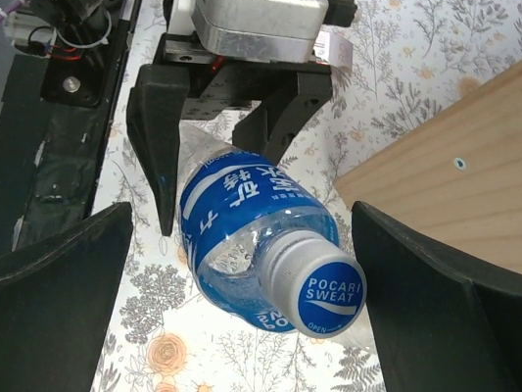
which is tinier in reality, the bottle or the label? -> the label
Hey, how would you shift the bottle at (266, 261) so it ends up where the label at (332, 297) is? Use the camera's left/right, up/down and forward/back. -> right by 1.8 centimetres, down by 0.7 centimetres, back by 1.6 centimetres
